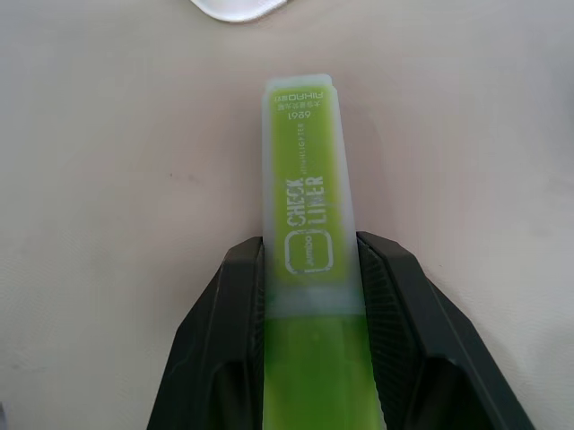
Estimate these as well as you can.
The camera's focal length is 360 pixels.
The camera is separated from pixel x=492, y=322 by 96 mm.
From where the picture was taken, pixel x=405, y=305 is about 63 mm away.
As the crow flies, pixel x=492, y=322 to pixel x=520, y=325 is 7 mm.
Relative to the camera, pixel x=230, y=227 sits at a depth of 113 mm.
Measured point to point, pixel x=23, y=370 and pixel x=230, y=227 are 75 mm apart.
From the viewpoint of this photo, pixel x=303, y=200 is 92 mm away.
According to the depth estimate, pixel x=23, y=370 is 105 mm from the camera.
